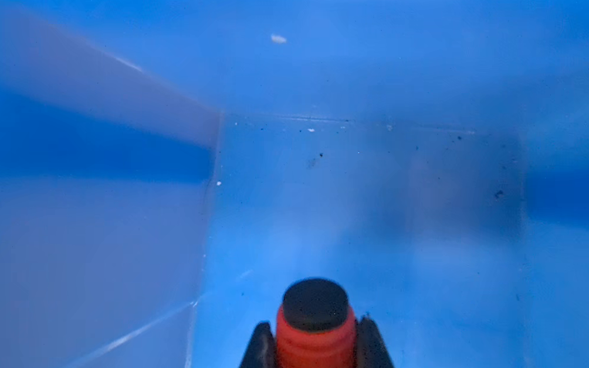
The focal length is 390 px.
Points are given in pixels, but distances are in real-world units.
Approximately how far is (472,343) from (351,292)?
46 mm

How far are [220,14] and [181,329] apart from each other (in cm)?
13.2

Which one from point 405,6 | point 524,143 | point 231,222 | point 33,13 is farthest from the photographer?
point 231,222

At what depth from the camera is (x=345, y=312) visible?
0.081 metres

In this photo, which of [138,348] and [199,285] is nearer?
[138,348]

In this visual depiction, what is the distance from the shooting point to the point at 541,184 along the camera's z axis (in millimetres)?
137

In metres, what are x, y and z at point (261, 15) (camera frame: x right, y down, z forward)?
(-0.006, -0.030, 0.072)

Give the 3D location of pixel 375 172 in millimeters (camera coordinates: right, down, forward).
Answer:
(33, -5, 159)

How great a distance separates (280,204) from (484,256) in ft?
0.267

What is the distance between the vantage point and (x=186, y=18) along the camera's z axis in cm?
7.8

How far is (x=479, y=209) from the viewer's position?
15.0 centimetres

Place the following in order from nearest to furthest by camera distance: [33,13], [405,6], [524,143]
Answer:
[405,6] → [33,13] → [524,143]

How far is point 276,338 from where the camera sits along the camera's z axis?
0.273 feet

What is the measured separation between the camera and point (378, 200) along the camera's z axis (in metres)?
0.159

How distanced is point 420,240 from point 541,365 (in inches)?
2.12

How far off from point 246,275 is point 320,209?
4.0 cm

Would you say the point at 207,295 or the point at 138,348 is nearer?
the point at 138,348

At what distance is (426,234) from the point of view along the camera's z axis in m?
0.155

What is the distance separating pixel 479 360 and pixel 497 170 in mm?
65

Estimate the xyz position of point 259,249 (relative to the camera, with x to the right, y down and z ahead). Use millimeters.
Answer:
(-14, 24, 171)

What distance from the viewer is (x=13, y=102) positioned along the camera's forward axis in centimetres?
8.6

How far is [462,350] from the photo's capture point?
0.151 metres

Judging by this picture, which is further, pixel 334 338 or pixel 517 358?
pixel 517 358
